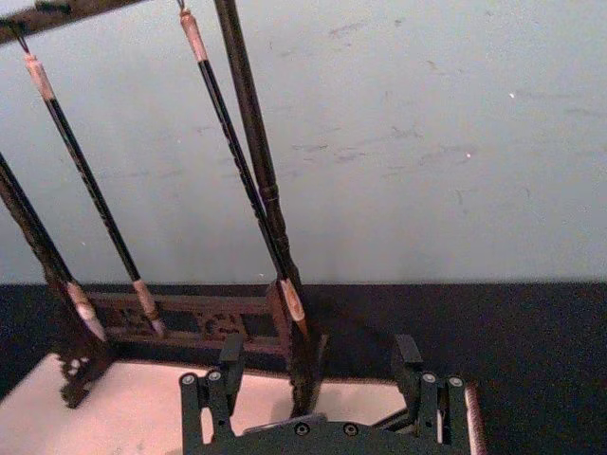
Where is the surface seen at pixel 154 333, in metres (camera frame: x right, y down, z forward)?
(-0.143, 0.102, 0.361)

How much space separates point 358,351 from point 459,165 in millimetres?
212

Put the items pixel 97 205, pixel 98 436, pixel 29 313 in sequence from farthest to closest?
pixel 29 313 → pixel 98 436 → pixel 97 205

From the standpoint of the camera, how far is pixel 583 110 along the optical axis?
0.322 metres

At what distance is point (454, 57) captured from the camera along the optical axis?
325 mm

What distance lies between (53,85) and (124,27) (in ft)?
0.431

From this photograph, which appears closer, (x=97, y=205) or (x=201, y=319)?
(x=97, y=205)

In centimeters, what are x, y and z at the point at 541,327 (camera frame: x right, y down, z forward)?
(23.0, 9.6, 35.4)

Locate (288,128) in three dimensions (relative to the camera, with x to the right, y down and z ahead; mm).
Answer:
(-13, -106, 396)

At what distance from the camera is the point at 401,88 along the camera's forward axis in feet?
1.144

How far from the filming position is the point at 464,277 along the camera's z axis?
1.433ft

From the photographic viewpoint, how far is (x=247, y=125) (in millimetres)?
231

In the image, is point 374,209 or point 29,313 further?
point 29,313

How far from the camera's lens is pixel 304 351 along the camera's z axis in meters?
0.307

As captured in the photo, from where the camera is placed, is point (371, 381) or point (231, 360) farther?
point (371, 381)

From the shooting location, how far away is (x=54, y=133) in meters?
0.475

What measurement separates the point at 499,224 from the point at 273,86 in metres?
0.276

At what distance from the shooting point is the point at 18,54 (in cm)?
42.8

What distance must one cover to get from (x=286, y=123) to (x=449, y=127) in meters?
0.162

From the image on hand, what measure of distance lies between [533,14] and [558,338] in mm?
281

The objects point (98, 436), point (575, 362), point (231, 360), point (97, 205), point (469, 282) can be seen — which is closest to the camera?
point (231, 360)

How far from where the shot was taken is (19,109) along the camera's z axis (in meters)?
0.469

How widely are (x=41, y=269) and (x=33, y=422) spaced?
0.325 m
